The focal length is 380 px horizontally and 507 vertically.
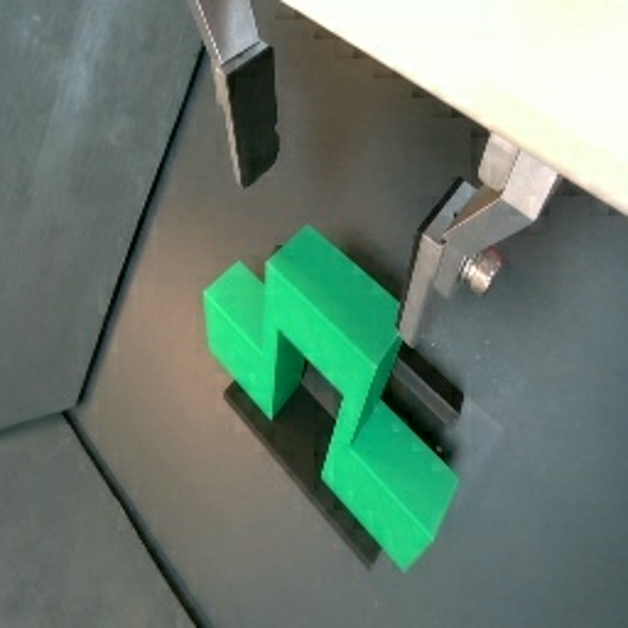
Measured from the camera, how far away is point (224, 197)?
0.298 meters

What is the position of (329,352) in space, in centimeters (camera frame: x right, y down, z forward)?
(1.0, 1.3, 17.0)

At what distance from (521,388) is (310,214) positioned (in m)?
0.155

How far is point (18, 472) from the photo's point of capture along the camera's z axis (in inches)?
13.56

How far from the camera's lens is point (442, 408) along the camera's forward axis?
0.608ft

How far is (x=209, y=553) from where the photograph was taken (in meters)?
0.306

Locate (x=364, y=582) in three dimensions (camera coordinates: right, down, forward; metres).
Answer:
(0.038, 0.134, 0.253)

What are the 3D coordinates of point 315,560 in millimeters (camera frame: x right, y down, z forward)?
(6, 130, 268)

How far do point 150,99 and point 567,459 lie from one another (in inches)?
13.28

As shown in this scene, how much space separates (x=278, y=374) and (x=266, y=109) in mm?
111

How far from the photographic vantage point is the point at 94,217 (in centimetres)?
31.6

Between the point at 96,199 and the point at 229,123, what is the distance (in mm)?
221

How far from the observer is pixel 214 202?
302mm

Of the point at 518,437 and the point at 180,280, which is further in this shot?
the point at 180,280

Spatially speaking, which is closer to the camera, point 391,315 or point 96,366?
point 391,315

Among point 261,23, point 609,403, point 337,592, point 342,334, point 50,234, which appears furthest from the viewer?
point 50,234

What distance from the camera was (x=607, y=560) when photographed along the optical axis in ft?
0.652

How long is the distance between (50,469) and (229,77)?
34.4cm

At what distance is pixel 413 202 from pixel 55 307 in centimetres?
30.3

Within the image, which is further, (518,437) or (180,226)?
(180,226)

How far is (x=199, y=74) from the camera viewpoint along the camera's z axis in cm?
30.7

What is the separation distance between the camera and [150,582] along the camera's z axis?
1.030 ft

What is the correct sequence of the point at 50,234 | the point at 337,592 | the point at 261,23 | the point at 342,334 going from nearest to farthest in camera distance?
the point at 342,334 < the point at 337,592 < the point at 261,23 < the point at 50,234
